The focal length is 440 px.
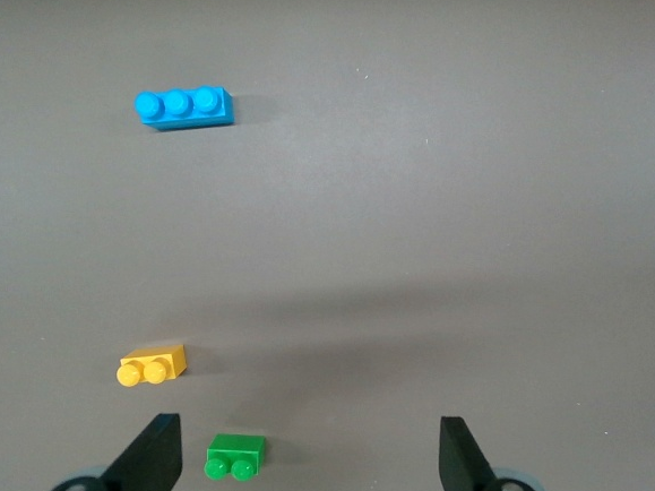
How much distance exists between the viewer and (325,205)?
0.529 m

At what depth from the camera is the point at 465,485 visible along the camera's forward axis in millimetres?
115

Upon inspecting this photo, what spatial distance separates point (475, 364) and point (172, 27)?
21.38 inches

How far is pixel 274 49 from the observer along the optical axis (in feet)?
1.693

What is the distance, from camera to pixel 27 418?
566 mm

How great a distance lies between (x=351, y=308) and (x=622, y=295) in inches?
13.19

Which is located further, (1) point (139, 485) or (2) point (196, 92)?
(2) point (196, 92)

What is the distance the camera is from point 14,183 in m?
0.540

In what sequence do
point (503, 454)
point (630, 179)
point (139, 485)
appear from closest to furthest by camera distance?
point (139, 485)
point (630, 179)
point (503, 454)

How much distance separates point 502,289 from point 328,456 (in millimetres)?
307

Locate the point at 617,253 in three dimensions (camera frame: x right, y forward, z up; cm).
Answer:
(35.3, 51.9, -1.0)

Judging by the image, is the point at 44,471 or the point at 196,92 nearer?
the point at 196,92

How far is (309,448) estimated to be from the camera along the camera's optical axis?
0.555m

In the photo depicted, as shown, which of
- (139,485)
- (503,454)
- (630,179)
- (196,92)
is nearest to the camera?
(139,485)

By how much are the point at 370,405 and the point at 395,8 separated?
477 mm

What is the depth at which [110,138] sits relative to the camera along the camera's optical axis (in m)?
0.532

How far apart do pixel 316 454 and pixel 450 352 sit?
0.217 m

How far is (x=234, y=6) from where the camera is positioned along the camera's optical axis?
0.513 meters

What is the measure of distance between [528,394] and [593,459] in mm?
125

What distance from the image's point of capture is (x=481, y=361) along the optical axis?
21.14 inches

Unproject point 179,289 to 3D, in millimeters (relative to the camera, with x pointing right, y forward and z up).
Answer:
(-182, 544, -54)

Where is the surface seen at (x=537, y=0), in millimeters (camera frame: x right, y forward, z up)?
(241, 500, 280)

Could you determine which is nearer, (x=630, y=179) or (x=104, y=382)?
(x=630, y=179)
